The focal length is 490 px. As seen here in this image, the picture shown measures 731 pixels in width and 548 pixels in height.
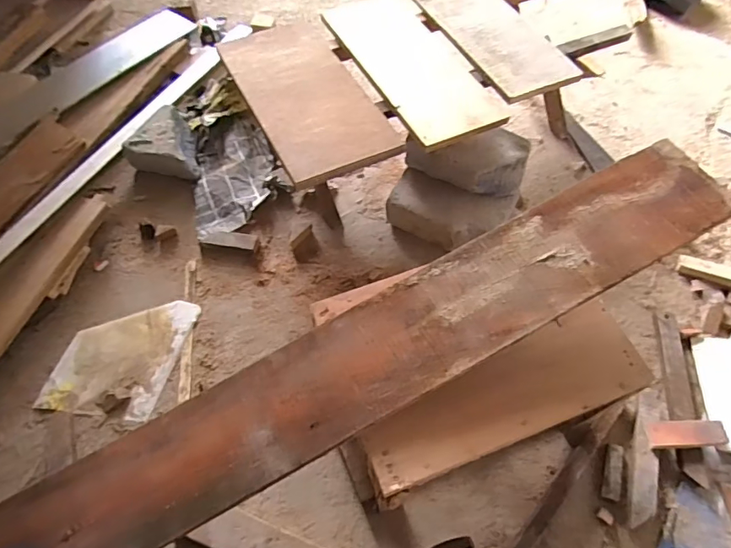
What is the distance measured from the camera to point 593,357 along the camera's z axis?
1.804ft

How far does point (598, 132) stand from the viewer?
3.386 ft

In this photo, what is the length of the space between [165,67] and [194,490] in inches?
36.83

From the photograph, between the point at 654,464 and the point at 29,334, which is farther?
the point at 29,334

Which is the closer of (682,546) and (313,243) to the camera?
(682,546)

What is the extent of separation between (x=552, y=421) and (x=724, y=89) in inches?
39.75

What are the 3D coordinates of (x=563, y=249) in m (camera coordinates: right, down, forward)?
(0.219, -0.027, 0.547)

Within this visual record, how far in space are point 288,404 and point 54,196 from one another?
651 mm

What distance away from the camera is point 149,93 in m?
1.05

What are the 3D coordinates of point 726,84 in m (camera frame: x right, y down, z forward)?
(0.810, -0.426, 1.110)

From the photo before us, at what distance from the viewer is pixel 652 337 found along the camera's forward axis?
797mm

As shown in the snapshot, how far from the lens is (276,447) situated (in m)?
0.50

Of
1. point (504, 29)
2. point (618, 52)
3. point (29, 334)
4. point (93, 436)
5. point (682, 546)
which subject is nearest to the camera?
point (682, 546)

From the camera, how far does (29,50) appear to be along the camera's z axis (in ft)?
3.64

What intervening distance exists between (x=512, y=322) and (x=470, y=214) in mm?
355

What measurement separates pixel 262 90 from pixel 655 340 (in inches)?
29.32

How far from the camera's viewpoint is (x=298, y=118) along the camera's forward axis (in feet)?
2.48

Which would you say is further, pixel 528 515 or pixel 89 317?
pixel 89 317

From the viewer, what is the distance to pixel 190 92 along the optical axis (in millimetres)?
1051

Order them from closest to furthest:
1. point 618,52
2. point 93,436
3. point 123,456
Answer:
point 123,456 < point 93,436 < point 618,52

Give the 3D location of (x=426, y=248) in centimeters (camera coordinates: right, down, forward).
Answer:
(10.9, -4.5, 88.1)

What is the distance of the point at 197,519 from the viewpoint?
47.5cm

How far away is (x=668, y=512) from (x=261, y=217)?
77.5cm
